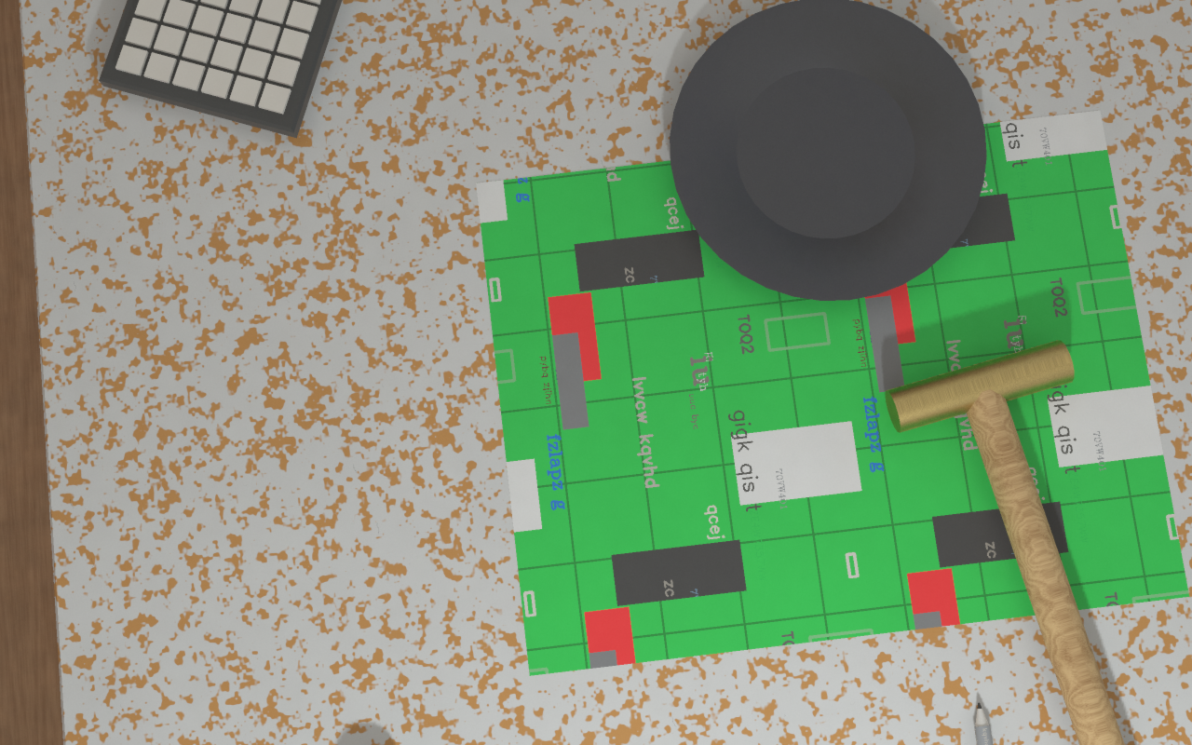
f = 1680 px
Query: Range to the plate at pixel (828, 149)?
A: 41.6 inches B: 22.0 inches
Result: A
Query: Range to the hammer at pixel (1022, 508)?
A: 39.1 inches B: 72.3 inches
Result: A
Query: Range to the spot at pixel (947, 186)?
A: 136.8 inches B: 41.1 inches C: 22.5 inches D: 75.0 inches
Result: B
